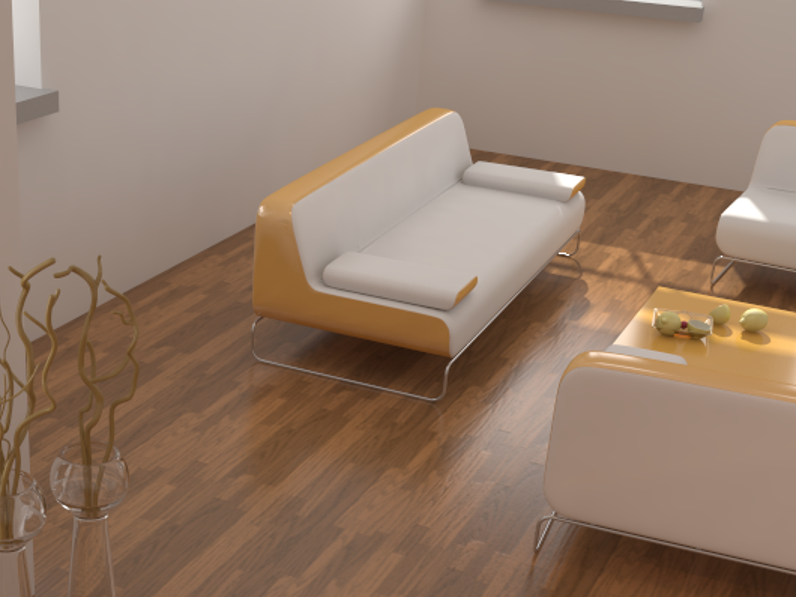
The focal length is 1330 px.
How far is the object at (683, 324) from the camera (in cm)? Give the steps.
Endpoints: (652, 321), (712, 328)
Real span ~ 24.2 cm
Span in pixels = sqrt((712 - 652)**2 + (328 - 321)**2) = 60 px
Distance = focal length * real span / span in pixels = 1330 * 24.2 / 60 = 536.4 cm
